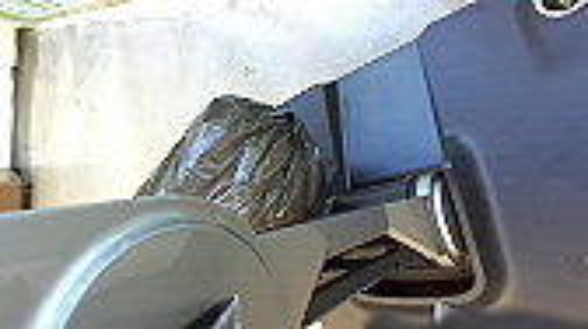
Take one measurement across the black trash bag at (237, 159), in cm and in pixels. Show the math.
True size ~ 19.5 cm
Edges: (178, 142), (323, 185)
Apparent size = sqrt((323 - 178)**2 + (185 - 142)**2) = 151 px
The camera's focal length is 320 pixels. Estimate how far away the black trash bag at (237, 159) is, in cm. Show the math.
Depth = focal length * true size / apparent size = 320 * 19.5 / 151 = 41.3 cm
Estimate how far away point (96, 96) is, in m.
2.22
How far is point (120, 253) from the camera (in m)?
0.12
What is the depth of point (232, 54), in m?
1.22
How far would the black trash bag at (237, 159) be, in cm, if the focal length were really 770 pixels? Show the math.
Depth = focal length * true size / apparent size = 770 * 19.5 / 151 = 99.4 cm
